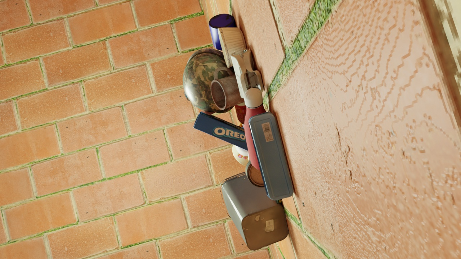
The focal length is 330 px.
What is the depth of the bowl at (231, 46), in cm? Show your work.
Edge pixels: (219, 27), (229, 68)
Real size parallel to the image plane ≈ 11.9 cm
Size in pixels = √((229 - 219)² + (68 - 27)²) = 42 px
Distance = focal length × real size / size in pixels = 330 × 11.9 / 42 = 93.5 cm
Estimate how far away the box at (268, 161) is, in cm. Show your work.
Edge pixels: (260, 114), (281, 199)
Real size parallel to the image plane ≈ 20.8 cm
Size in pixels = √((281 - 260)² + (199 - 114)²) = 88 px
Distance = focal length × real size / size in pixels = 330 × 20.8 / 88 = 78.0 cm
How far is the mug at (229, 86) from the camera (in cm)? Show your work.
Edge pixels: (217, 68), (231, 107)
Real size parallel to the image plane ≈ 12.3 cm
Size in pixels = √((231 - 217)² + (107 - 68)²) = 41 px
Distance = focal length × real size / size in pixels = 330 × 12.3 / 41 = 99.0 cm
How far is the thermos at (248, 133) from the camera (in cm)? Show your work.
Edge pixels: (256, 88), (254, 168)
Real size parallel to the image plane ≈ 20.4 cm
Size in pixels = √((256 - 254)² + (168 - 88)²) = 80 px
Distance = focal length × real size / size in pixels = 330 × 20.4 / 80 = 84.1 cm
